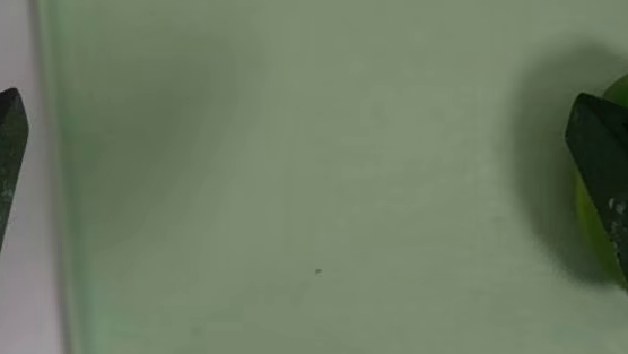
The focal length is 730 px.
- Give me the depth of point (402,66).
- Roughly 27.6 cm
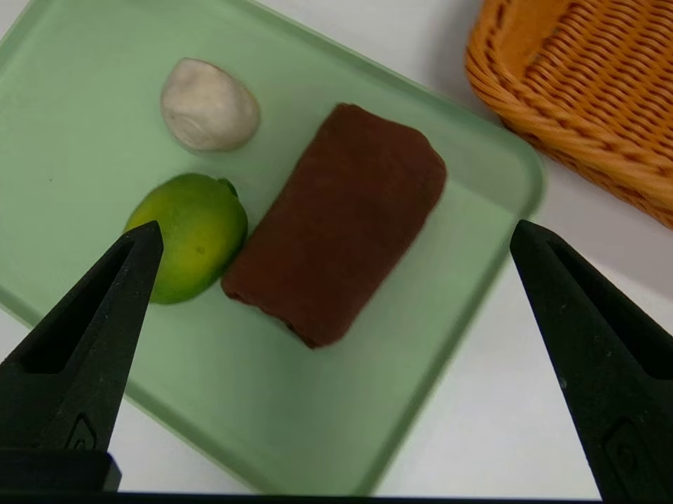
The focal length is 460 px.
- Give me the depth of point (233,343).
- Roughly 28.5 cm
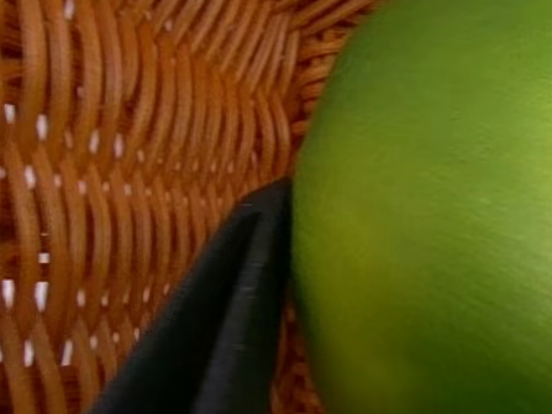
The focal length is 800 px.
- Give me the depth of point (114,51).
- Roughly 14.5 cm
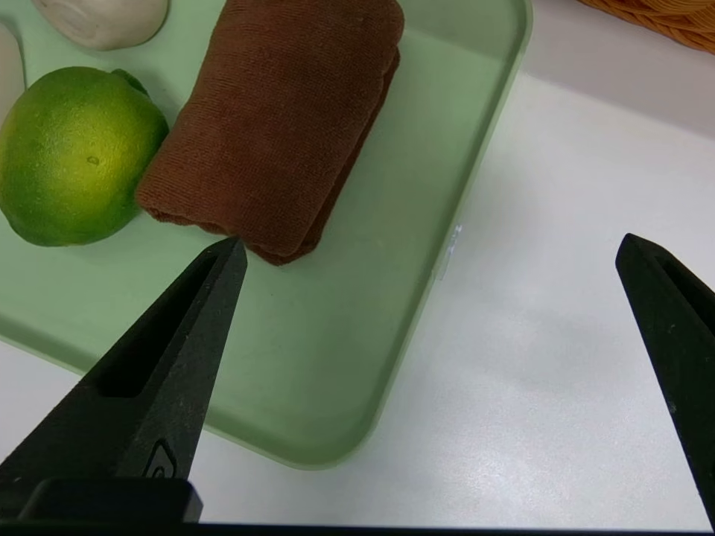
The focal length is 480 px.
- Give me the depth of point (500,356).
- Roughly 23.8 cm
